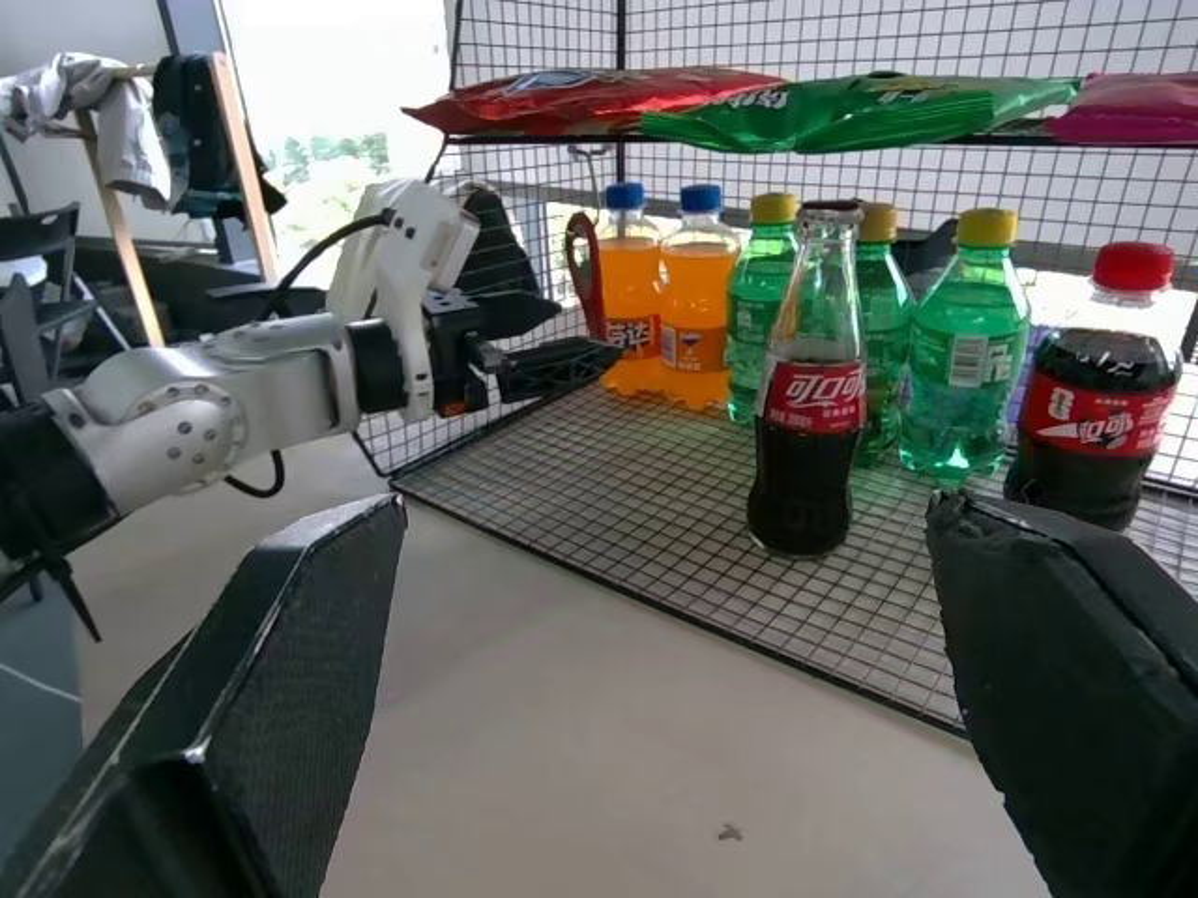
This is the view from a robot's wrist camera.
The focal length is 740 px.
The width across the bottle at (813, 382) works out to 4.6 centimetres.
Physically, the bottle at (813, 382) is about 17.0 centimetres in length.
